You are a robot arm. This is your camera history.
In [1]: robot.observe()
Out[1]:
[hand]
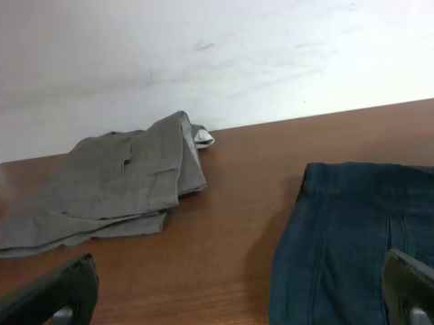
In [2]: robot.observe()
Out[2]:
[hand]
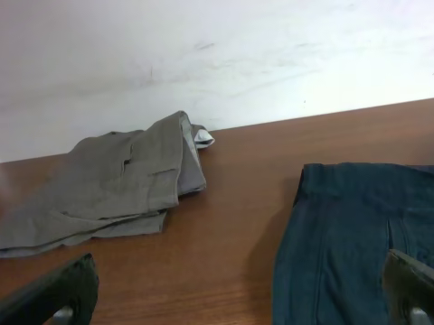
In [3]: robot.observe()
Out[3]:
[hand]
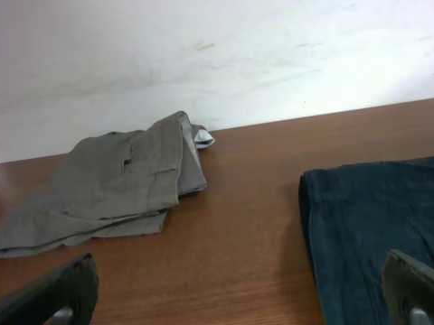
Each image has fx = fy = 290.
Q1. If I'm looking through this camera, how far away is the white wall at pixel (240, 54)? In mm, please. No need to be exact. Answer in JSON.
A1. {"value_mm": 558}

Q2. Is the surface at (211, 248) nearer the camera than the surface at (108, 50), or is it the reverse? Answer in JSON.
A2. {"value": "surface at (211, 248)"}

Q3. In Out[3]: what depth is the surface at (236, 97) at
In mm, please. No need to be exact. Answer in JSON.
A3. {"value_mm": 599}

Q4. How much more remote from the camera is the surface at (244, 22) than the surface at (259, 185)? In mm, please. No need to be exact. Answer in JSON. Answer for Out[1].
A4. {"value_mm": 104}

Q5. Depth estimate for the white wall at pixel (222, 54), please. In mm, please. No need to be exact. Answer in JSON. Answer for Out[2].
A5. {"value_mm": 560}

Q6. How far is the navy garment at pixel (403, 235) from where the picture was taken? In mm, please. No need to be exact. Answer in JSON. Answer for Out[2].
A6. {"value_mm": 285}

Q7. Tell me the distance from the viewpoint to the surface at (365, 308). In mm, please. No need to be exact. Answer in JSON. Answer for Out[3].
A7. {"value_mm": 224}

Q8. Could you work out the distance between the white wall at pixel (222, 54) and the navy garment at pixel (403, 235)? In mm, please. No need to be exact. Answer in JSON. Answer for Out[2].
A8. {"value_mm": 433}

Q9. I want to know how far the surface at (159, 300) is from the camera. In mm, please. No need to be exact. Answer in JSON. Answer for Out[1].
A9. {"value_mm": 291}

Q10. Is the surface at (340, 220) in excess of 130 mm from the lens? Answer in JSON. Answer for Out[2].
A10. {"value": true}

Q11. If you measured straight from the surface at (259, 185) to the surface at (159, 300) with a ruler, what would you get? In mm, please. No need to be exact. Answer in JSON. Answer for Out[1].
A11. {"value_mm": 206}

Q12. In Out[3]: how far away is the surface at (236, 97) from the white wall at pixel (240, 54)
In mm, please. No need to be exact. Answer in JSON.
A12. {"value_mm": 85}

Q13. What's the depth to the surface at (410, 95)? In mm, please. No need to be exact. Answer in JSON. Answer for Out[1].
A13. {"value_mm": 582}

